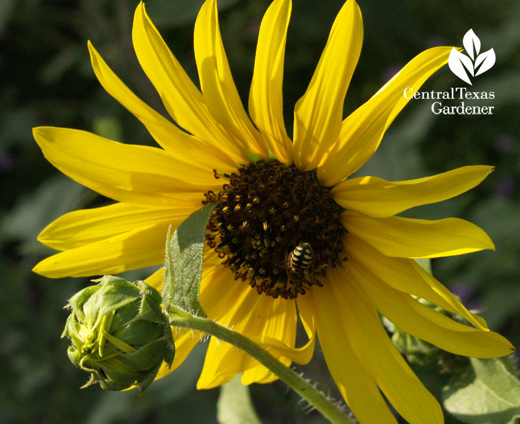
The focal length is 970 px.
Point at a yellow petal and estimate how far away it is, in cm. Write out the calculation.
Position in the image: (122, 168)
Edges: (36, 141), (217, 189)
Size in the image = √((217 − 36)² + (189 − 141)²) = 187 px
Actual size ≈ 4.4 cm
Depth = focal length × actual size ÷ size in the image = 970 × 4.4 ÷ 187 = 22.8 cm
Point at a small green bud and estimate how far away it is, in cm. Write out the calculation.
Position in the image: (119, 334)
Edges: (95, 280), (143, 389)
Size in the image = √((143 − 95)² + (389 − 280)²) = 119 px
Actual size ≈ 2.4 cm
Depth = focal length × actual size ÷ size in the image = 970 × 2.4 ÷ 119 = 19.6 cm
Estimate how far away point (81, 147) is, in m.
0.23
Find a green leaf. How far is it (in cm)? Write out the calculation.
Position in the image: (186, 263)
Edges: (178, 307), (196, 211)
Size in the image = √((196 − 178)² + (307 − 211)²) = 98 px
Actual size ≈ 2.0 cm
Depth = focal length × actual size ÷ size in the image = 970 × 2.0 ÷ 98 = 19.8 cm
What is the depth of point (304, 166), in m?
0.23
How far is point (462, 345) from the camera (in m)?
0.21
